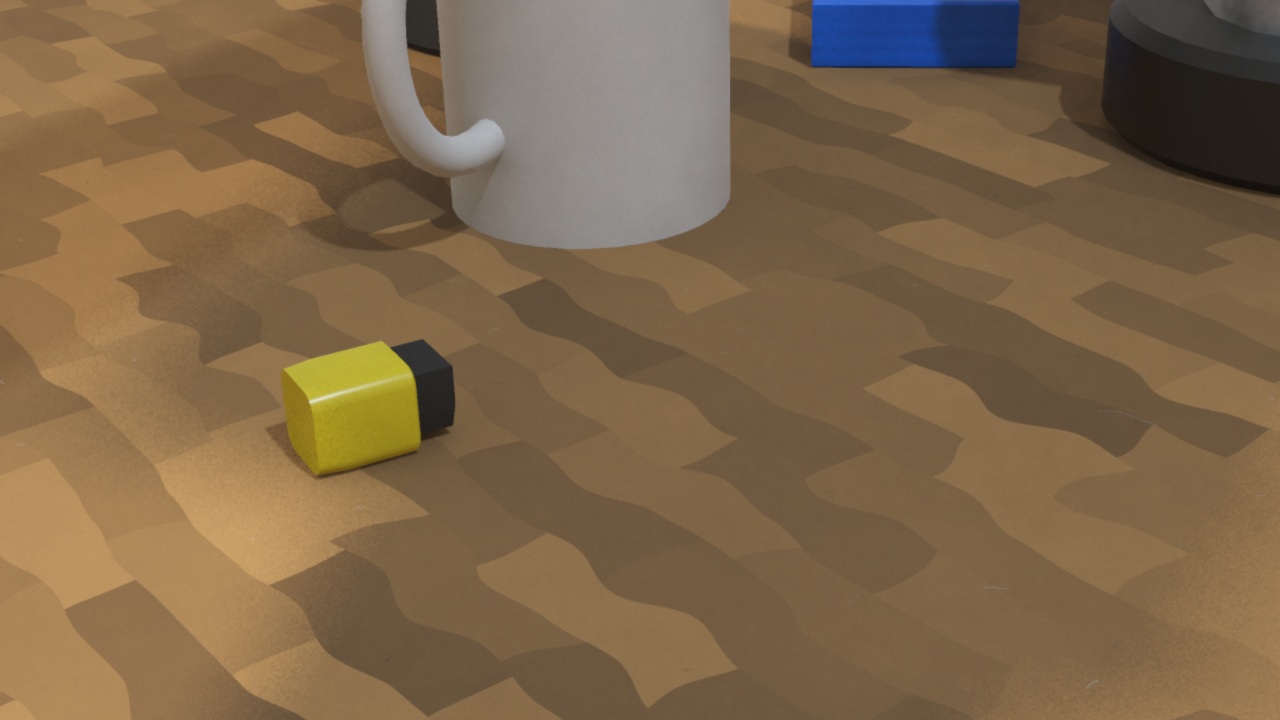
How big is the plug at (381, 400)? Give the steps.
Physical span ≈ 3.4 cm
Endpoints: (287, 425), (453, 382)
Span in the image = √((453 − 287)² + (425 − 382)²) = 171 px
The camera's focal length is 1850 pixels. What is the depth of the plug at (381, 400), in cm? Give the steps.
Distance = focal length × physical span ÷ span in the image = 1850 × 3.4 ÷ 171 = 36.8 cm
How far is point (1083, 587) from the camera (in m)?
0.32
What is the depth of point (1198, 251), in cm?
45.2
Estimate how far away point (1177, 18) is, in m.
0.51
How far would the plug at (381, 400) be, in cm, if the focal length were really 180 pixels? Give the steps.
Distance = focal length × physical span ÷ span in the image = 180 × 3.4 ÷ 171 = 3.6 cm
